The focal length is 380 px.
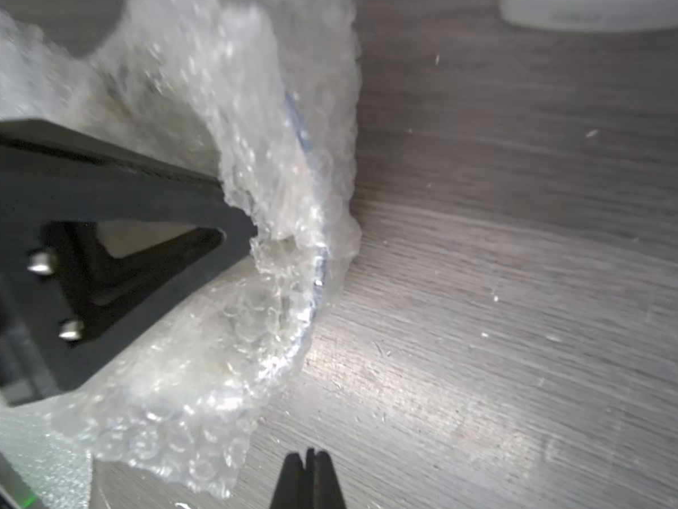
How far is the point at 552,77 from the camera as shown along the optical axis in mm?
122

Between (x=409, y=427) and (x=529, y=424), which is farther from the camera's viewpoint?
(x=409, y=427)

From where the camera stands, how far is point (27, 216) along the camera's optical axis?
0.081m

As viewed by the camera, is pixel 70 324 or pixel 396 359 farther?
pixel 396 359

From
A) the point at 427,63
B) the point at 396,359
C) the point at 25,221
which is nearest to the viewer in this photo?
the point at 25,221

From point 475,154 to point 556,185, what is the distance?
27 millimetres

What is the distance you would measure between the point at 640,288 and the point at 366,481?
0.451ft

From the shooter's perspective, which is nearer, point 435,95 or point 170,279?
point 170,279

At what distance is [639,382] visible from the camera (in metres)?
0.129

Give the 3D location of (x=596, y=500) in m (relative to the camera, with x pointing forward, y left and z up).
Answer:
(0.142, -0.091, -0.082)

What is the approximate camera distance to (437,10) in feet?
0.430

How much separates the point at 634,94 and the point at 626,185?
0.024 meters

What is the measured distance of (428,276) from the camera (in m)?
0.152

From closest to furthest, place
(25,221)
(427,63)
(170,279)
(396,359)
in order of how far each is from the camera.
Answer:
(25,221)
(170,279)
(427,63)
(396,359)

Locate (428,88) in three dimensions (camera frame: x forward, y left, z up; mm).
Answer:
(138, -31, 55)

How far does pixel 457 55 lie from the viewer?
0.131 metres

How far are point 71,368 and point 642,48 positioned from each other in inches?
7.02

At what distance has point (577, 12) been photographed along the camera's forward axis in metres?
0.104

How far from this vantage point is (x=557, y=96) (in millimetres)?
122

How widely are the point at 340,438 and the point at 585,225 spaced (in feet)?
0.446

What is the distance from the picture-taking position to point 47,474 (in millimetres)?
348

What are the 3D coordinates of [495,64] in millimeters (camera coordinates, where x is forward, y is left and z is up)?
(127, -51, 58)
